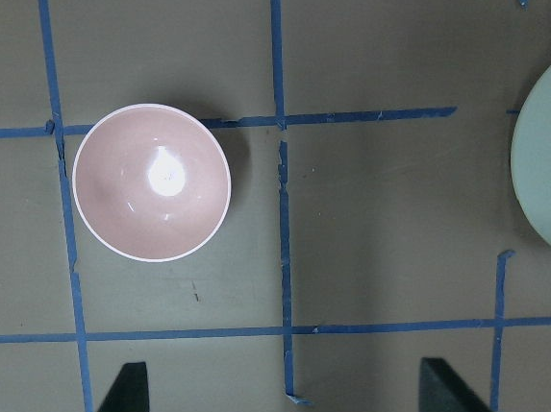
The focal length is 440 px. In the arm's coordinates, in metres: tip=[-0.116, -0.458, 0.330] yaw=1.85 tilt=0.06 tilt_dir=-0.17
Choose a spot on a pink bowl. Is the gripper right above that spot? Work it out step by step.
Pink bowl: at (152, 177)
Where the gripper would land: (265, 215)
Offset right in the picture ≈ -0.122 m
Offset up in the picture ≈ 0.044 m
Picture right, in the arm's axes = (cos(yaw), sin(yaw)) = (cos(1.85), sin(1.85)) = (-0.276, 0.961)
Picture up, in the arm's axes = (-sin(yaw), cos(yaw)) = (-0.961, -0.276)
Move = offset right × picture right + offset up × picture up = -0.122 × (-0.276, 0.961) + 0.044 × (-0.961, -0.276) = (-0.009, -0.129) m
New position = tip + move = (-0.116, -0.458) + (-0.009, -0.129) = (-0.125, -0.587) m
Length of the move = √((-0.009)² + (-0.129)²) = 0.129 m
Lined up (within 0.02 m)? 0.129 ≥ 0.02, so no
